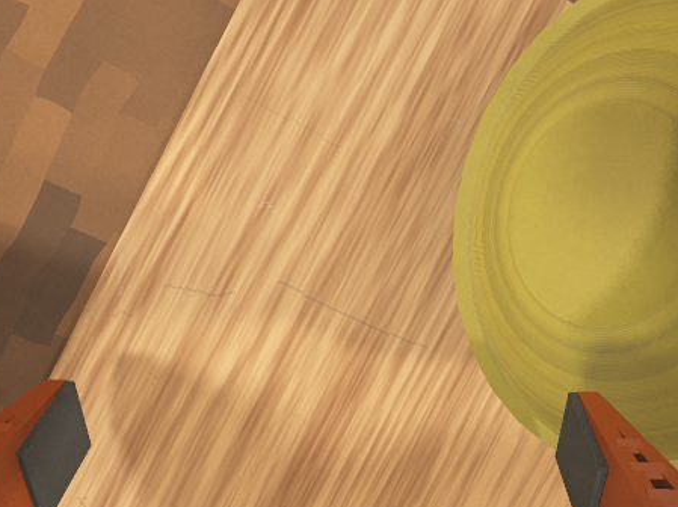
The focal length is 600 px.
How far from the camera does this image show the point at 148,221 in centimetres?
13.4

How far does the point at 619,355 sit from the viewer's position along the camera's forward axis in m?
0.154

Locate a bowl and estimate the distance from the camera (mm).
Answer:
(665, 210), 154 mm

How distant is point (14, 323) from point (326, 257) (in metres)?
0.069

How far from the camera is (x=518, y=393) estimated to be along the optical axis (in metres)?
0.126

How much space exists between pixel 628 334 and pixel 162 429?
12.0cm

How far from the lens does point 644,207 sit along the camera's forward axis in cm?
15.3

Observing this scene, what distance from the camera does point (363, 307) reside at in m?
0.147

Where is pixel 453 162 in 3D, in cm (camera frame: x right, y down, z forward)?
(2.8, -2.2, 14.5)

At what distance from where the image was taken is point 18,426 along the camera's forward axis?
0.351ft

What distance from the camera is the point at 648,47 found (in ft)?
0.444

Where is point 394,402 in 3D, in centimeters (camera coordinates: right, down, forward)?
(1.4, 3.8, 15.3)

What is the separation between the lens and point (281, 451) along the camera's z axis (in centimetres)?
15.0

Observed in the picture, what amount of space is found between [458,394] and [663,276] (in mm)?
64
